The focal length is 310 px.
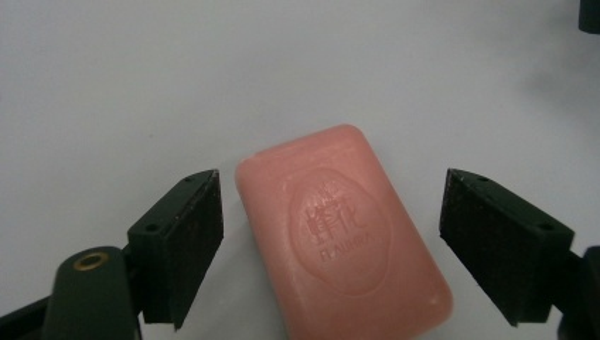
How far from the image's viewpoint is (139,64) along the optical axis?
0.539ft

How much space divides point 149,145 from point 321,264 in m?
0.101

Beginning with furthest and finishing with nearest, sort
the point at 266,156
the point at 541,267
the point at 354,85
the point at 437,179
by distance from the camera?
the point at 354,85 → the point at 437,179 → the point at 266,156 → the point at 541,267

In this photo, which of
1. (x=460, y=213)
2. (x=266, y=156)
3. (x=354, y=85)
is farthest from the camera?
(x=354, y=85)

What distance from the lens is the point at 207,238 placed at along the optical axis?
8.6 cm

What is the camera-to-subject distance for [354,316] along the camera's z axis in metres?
0.092

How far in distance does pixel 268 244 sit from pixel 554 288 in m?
0.075

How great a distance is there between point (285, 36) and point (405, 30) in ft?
0.232

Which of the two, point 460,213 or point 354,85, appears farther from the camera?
point 354,85

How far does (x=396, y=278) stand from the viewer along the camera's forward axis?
0.097 m

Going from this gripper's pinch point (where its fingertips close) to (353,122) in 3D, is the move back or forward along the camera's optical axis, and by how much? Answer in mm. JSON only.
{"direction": "forward", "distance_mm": 39}

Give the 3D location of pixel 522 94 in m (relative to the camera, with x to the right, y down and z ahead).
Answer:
(0.119, -0.041, 0.163)

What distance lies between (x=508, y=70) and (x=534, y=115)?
1.19 inches

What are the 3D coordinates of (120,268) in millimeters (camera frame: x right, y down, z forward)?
(-36, 20, 61)

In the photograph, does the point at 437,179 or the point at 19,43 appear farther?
the point at 19,43

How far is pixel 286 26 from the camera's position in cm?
17.9

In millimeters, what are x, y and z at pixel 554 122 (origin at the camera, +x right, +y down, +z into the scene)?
(130, -24, 156)

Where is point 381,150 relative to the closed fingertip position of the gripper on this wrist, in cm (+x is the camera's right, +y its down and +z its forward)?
(2.9, -1.7, 3.3)

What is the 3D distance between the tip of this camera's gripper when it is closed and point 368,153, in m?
0.021

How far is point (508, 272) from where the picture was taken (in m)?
0.071

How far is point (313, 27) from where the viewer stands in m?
0.179

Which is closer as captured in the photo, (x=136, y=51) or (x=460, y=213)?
(x=460, y=213)

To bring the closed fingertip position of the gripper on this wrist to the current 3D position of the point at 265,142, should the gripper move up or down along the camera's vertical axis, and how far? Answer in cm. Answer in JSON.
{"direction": "up", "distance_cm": 2.1}

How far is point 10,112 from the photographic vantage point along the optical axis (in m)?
0.150

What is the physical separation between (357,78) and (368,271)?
10.6cm

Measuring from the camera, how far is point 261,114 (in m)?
0.154

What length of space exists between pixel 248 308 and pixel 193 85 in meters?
0.112
